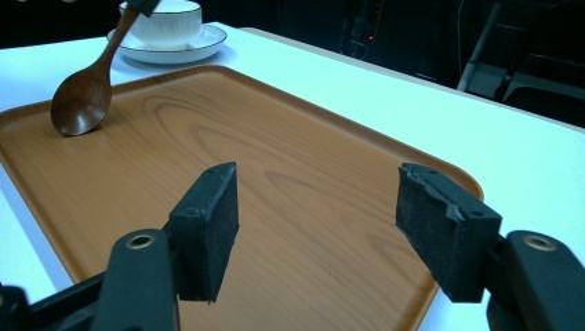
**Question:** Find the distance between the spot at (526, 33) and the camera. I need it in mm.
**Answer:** 862

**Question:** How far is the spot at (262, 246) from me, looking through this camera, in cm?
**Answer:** 19.7

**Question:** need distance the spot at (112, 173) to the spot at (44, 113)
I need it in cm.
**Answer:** 13.5

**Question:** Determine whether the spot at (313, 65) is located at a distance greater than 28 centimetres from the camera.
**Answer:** yes

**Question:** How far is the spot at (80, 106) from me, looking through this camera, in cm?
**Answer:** 28.3

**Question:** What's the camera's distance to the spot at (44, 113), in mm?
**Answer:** 303

